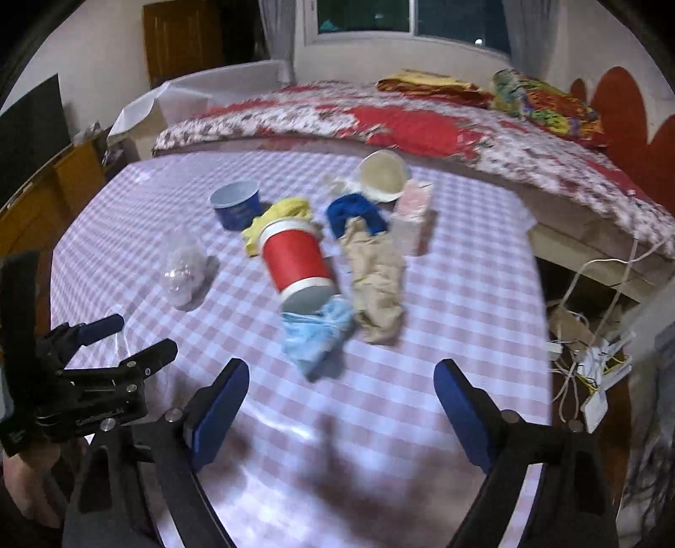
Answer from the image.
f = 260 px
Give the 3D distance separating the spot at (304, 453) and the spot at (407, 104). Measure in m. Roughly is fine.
0.90 m
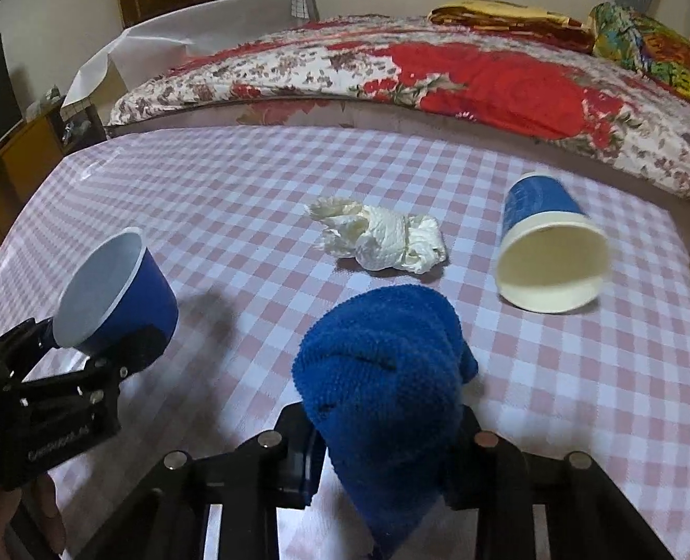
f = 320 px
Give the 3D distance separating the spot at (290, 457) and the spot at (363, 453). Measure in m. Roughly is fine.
0.02 m
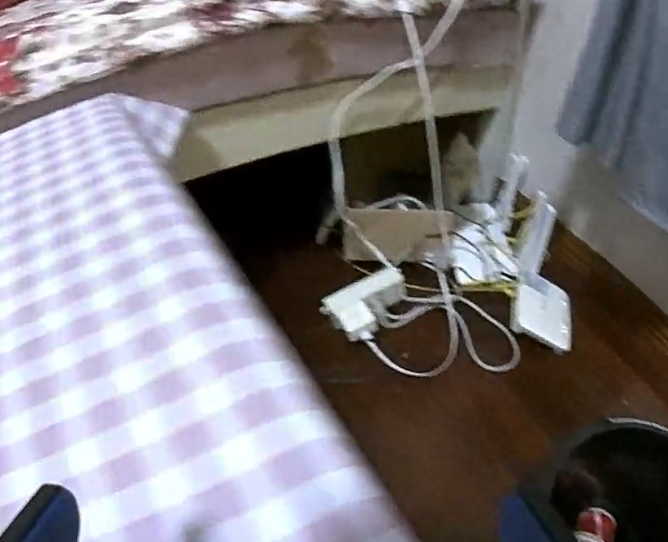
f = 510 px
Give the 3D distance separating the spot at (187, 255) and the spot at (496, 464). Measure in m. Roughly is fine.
0.55 m
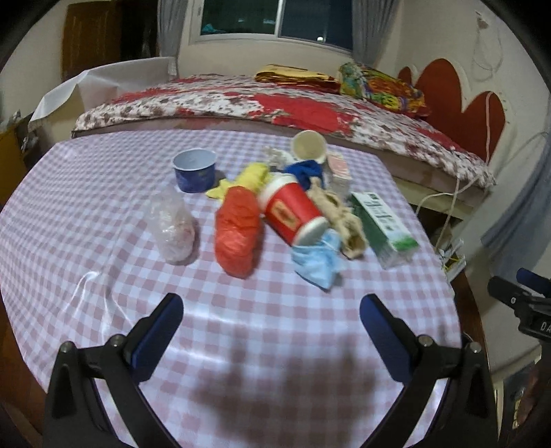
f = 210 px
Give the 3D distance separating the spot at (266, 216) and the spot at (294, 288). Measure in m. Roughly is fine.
0.10 m
